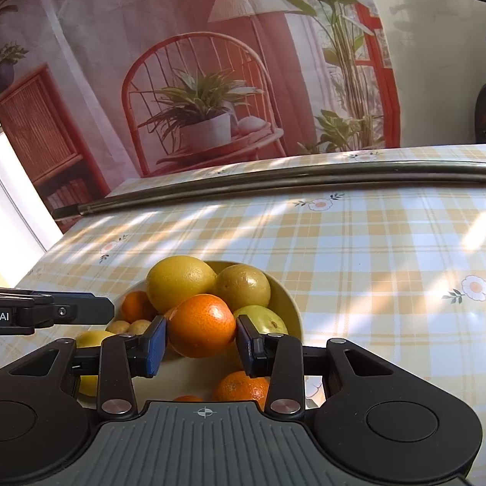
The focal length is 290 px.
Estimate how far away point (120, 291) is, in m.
0.33
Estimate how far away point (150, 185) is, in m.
0.60
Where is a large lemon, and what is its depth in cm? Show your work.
Pixel: (177, 278)
Edge pixels: (147, 294), (208, 265)
Apparent size = √((208 − 147)² + (294 − 265)²) = 68 px
True size ≈ 5.6 cm
Distance = focal length × true size / apparent size = 290 × 5.6 / 68 = 23.9 cm
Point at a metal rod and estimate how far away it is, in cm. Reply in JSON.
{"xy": [392, 171], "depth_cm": 29.5}
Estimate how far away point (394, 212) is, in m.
0.27
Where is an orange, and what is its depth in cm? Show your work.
Pixel: (200, 325)
Edge pixels: (172, 346), (229, 309)
Apparent size = √((229 − 172)² + (346 − 309)²) = 68 px
True size ≈ 3.1 cm
Distance = focal length × true size / apparent size = 290 × 3.1 / 68 = 13.2 cm
